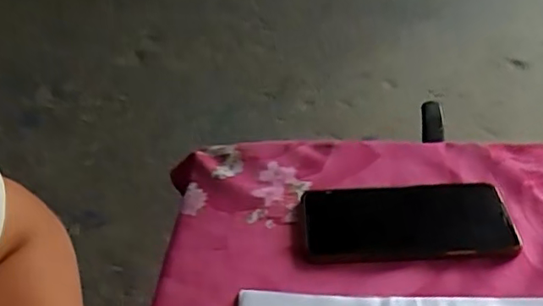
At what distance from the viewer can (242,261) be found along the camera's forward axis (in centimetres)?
43.9

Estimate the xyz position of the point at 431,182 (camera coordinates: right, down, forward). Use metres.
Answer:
(0.137, 0.025, 0.488)

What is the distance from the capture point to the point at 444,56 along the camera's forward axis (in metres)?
1.564

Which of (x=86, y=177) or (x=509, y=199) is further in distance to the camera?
(x=86, y=177)

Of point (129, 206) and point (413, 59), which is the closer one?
point (129, 206)

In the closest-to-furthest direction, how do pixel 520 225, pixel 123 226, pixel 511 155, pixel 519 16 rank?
pixel 520 225 < pixel 511 155 < pixel 123 226 < pixel 519 16

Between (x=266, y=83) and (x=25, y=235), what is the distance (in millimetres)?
1244

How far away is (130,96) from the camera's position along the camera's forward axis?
1.631 meters

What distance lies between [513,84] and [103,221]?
39.99 inches

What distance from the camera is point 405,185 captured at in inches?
19.15

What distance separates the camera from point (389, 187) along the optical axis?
1.573 feet

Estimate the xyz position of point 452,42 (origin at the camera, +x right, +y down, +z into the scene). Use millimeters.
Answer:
(492, -299, 1543)

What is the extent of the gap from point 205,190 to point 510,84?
107.7cm

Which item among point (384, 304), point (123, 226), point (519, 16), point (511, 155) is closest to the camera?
point (384, 304)

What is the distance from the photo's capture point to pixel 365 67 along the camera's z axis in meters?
1.538

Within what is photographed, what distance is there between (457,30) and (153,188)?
89.5 centimetres

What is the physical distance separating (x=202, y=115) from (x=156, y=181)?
275 mm

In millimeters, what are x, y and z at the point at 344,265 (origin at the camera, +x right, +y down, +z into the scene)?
(54, 83, 422)

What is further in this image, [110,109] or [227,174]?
[110,109]

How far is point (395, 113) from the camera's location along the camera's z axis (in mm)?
1590

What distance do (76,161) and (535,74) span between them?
4.075 ft

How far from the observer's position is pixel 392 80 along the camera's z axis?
1.575 meters

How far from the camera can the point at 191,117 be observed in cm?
155.1
